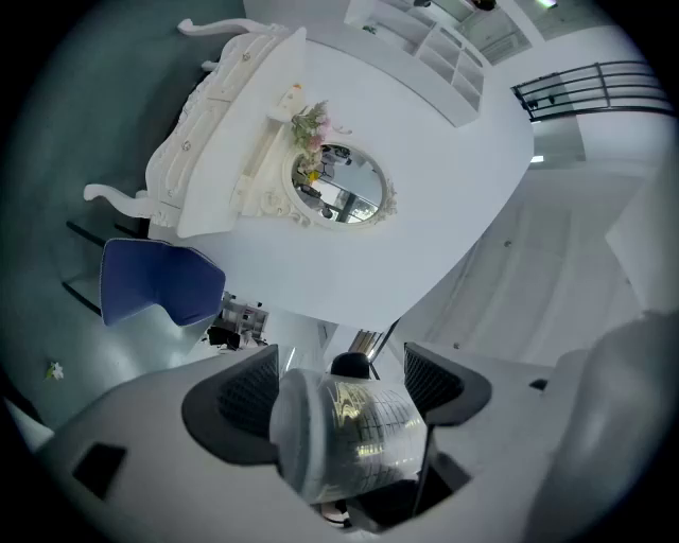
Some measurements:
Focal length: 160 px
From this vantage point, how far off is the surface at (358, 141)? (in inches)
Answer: It's roughly 30.0 inches from the lens.
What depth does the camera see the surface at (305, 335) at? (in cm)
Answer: The camera is 411.6 centimetres from the surface at (305, 335).
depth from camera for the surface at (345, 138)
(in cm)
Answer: About 74.3 centimetres from the camera.
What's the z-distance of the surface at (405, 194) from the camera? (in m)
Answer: Maybe 0.918 metres.
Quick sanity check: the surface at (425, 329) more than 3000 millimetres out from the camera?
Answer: Yes.
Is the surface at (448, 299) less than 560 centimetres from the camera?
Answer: Yes.
